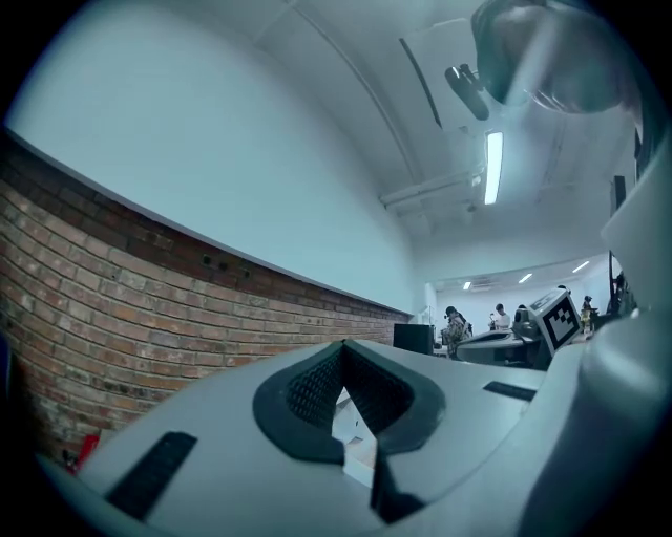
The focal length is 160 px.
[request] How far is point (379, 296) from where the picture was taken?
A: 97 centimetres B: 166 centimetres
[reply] B
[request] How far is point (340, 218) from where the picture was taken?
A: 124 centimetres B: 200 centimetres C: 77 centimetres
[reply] A
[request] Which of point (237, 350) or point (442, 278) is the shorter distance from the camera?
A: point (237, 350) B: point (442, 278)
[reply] A
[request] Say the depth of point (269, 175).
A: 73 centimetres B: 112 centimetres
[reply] A
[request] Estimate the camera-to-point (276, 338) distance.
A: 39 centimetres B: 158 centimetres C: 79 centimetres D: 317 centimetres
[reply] C
